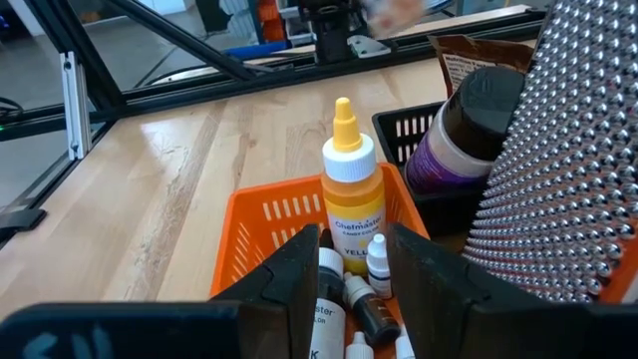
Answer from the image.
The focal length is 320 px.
(1) Tell me if the orange basket at [271, 209] is further right than the fingers.
Solution: no
(2) Tell me if the brown packet at [466, 54] is further right than the fingers.
Solution: yes
(3) Tell me if the grater is further right than the fingers.
Solution: yes
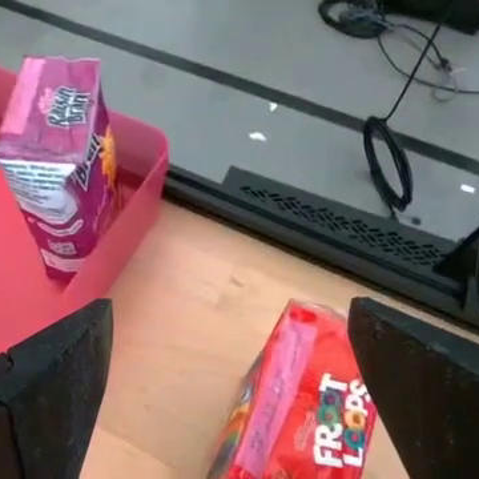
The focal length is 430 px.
(4) Tell me if the pink raisin bran carton at [55, 147] is further right than the fingers.
Solution: no
(5) Tell me if the red cereal carton at [297, 433] is further right than the fingers.
Solution: yes
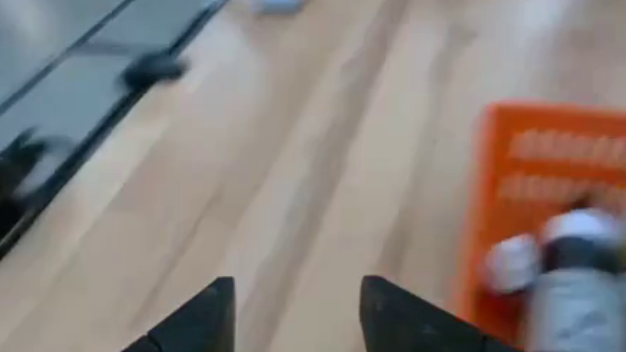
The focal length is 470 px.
(6) Tell me if the orange basket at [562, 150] is further right than the fingers.
Solution: yes
